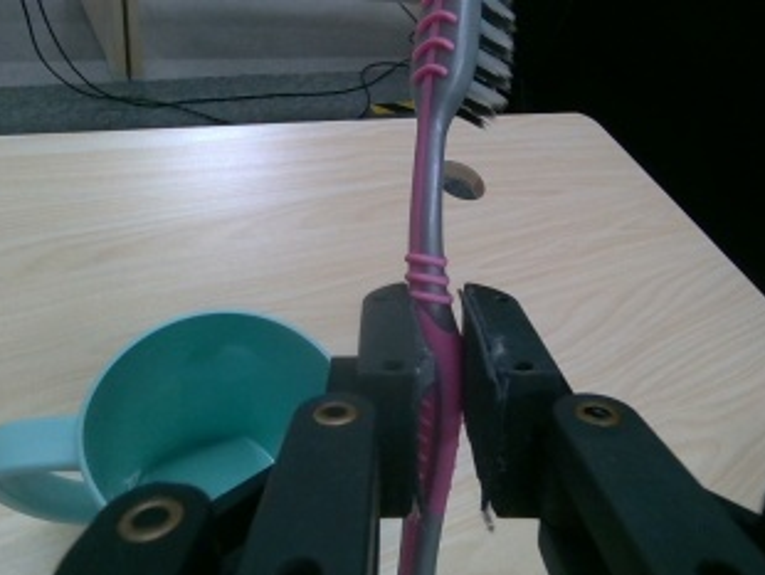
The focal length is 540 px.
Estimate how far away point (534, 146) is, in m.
0.539
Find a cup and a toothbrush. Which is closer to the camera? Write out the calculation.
Cup: at (198, 396), depth ≈ 23.0 cm
Toothbrush: at (462, 48), depth ≈ 11.1 cm
Depths: 11.1 < 23.0
Closer: toothbrush
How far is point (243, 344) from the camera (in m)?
0.212
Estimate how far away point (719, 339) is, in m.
0.444
